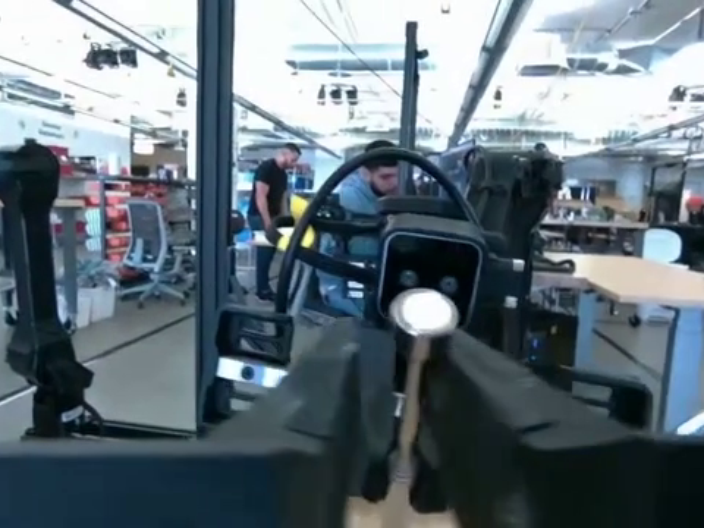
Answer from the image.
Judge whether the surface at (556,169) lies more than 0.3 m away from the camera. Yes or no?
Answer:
yes
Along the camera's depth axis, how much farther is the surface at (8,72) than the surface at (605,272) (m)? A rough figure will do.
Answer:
2.1
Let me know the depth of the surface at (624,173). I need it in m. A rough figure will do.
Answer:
4.4
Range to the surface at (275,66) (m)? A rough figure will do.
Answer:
4.3
